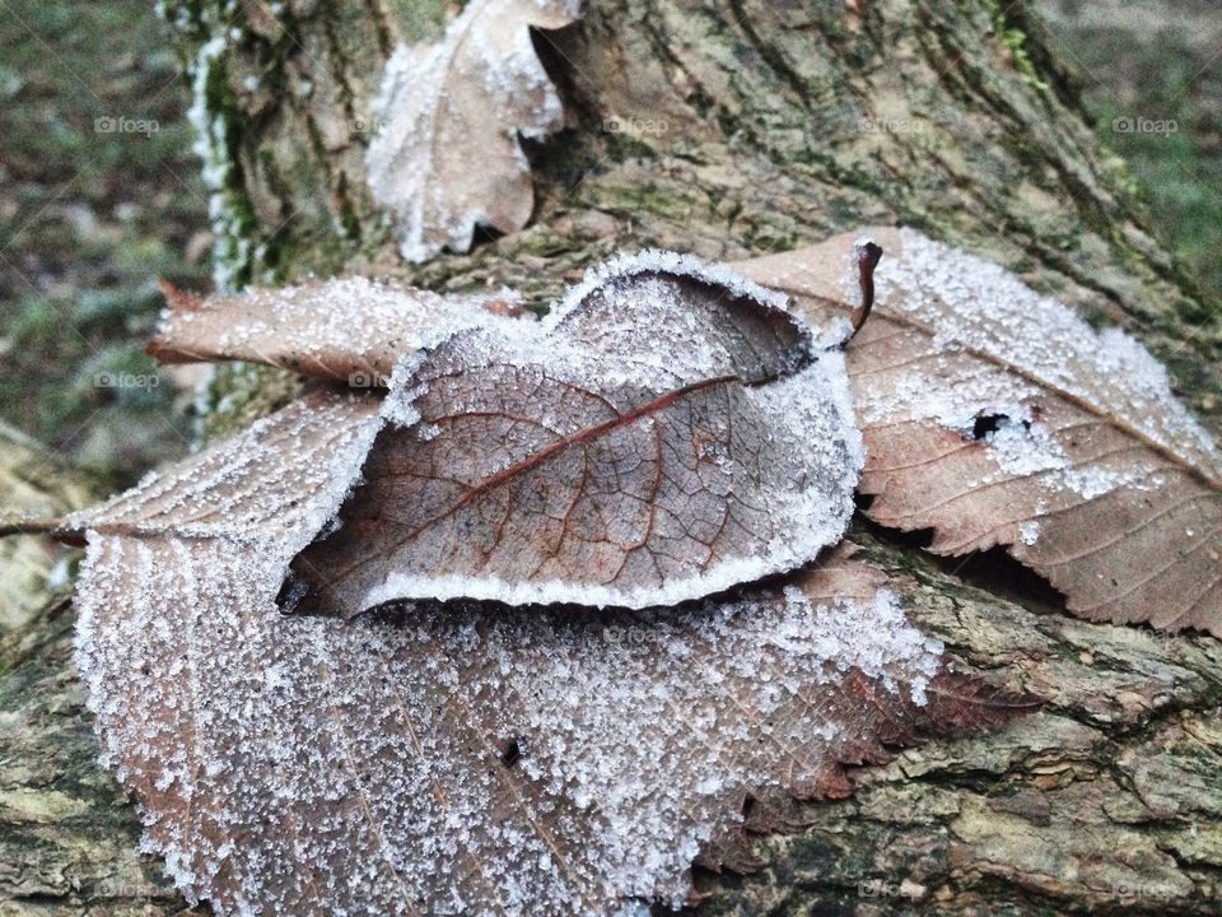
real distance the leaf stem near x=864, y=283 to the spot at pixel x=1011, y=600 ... 3.8 centimetres
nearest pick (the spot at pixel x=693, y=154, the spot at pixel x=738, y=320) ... the spot at pixel x=738, y=320
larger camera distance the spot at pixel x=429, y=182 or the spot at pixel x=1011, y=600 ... the spot at pixel x=429, y=182
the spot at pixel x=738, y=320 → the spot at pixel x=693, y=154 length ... 5.5 centimetres
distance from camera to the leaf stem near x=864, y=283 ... 16.3 centimetres
